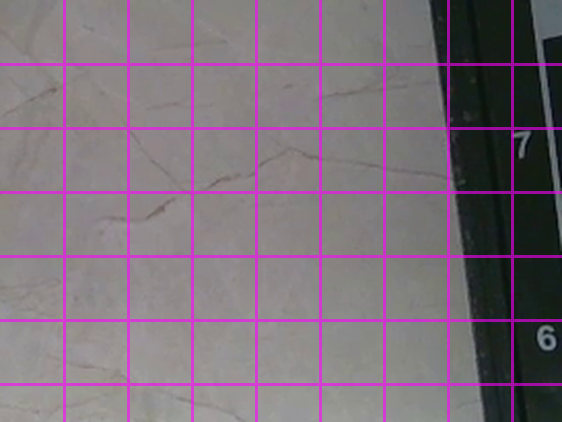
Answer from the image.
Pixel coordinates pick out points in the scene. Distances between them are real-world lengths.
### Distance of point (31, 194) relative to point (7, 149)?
18mm or so.

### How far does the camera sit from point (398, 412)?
227mm or so.

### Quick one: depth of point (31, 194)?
The camera is 264mm from point (31, 194).

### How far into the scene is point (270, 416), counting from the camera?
Close to 241mm.

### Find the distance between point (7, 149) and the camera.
Point (7, 149) sits about 266mm away.

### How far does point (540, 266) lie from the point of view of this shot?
I'd estimate 171mm.

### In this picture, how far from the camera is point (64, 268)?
Roughly 262mm.

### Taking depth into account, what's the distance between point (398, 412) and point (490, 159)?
Roughly 87mm.

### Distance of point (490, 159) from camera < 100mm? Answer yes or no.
No

